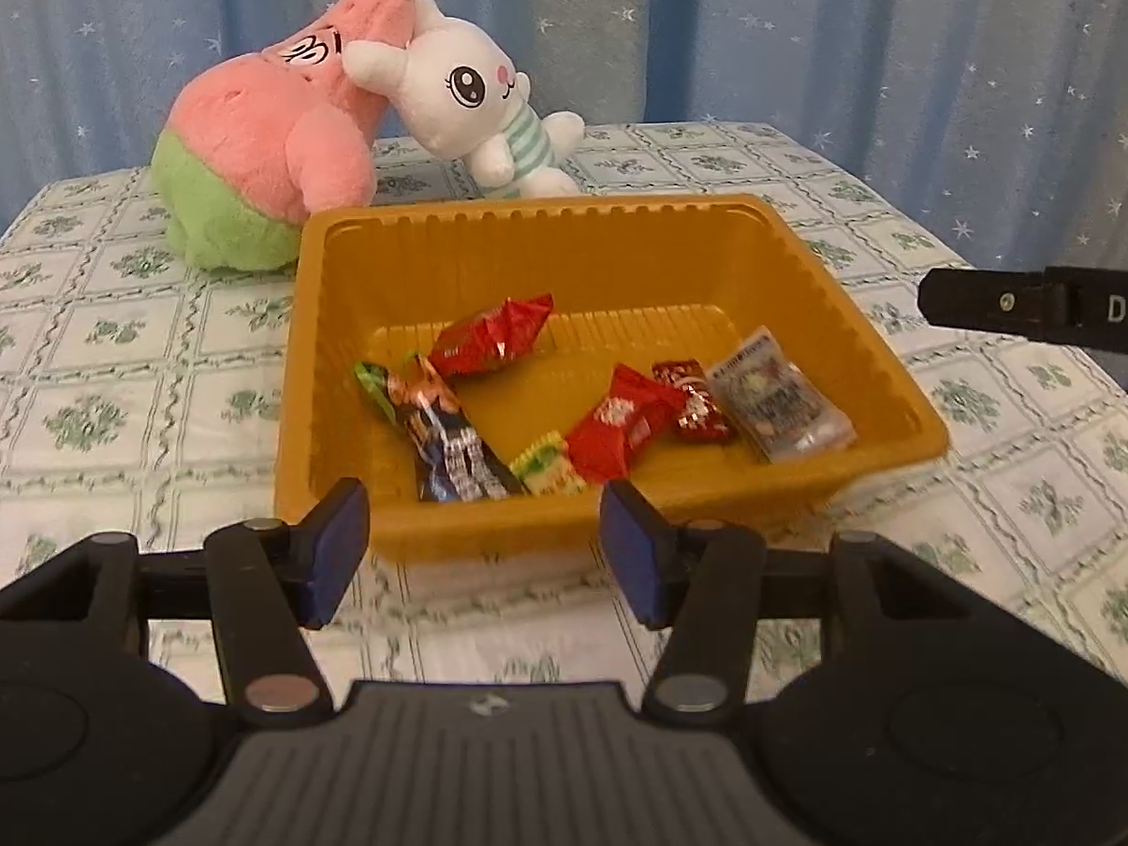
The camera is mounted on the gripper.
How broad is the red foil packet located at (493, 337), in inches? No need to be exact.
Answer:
1 in
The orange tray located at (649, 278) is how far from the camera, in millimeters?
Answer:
404 mm
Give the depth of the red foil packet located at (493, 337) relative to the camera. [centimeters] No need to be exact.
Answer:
34 cm
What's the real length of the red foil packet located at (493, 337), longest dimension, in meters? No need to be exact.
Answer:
0.07 m
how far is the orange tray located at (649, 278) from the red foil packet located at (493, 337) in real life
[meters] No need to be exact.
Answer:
0.11 m
